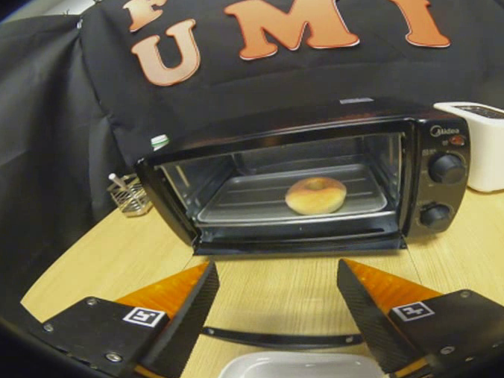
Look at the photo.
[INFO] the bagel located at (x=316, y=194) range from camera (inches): 11.2
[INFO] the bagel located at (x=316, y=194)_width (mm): 72
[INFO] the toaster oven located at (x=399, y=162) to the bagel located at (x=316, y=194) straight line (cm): 10.5
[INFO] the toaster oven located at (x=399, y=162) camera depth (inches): 8.7
